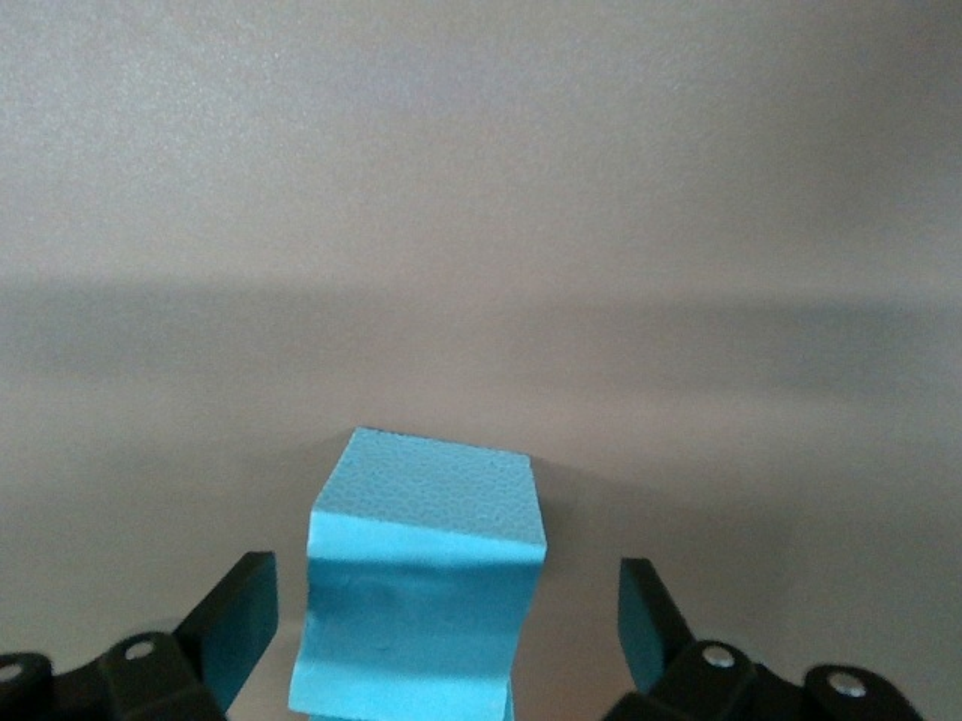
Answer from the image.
Prompt: How far to the left or right of where the gripper is pointing is the light blue block located at (421, 601), in centimetres? Positive means right.
Response: -0.6

Prompt: If I'm looking through this camera, how far away is the light blue block located at (421, 601), in centimetres?
Response: 14.5

